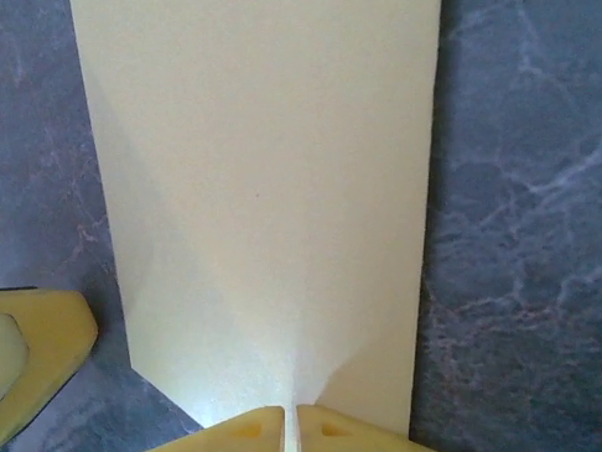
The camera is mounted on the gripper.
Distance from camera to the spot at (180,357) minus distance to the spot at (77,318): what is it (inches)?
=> -1.0
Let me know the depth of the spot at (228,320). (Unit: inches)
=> 4.2
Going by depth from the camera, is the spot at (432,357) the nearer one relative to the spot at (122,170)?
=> Yes.
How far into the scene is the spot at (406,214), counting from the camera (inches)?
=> 2.8
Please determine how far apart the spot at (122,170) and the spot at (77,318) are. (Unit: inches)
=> 2.1
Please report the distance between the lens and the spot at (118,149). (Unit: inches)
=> 5.1
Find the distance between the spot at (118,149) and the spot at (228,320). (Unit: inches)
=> 2.3
